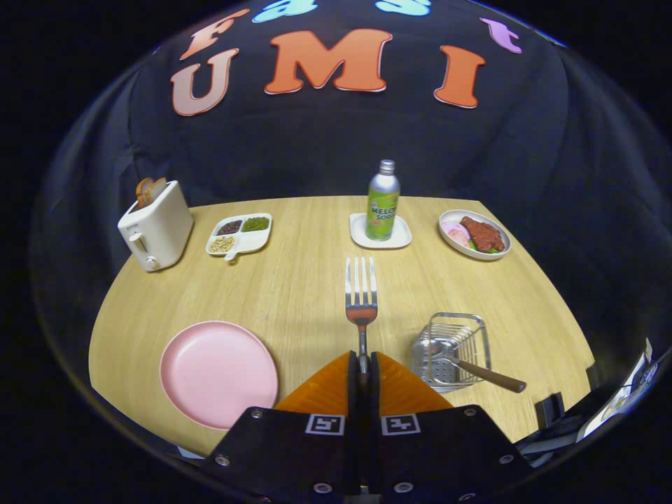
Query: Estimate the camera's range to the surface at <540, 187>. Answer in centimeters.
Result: Somewhere near 59.5 centimeters.
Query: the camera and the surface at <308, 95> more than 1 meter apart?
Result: No
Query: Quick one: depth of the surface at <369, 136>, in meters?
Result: 0.615 meters from the camera.
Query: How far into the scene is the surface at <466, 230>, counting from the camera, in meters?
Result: Close to 0.508 meters.
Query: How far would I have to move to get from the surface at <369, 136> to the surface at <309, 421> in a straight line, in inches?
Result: Roughly 29.1 inches.
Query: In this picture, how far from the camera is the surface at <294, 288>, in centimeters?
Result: It's roughly 41.6 centimeters from the lens.
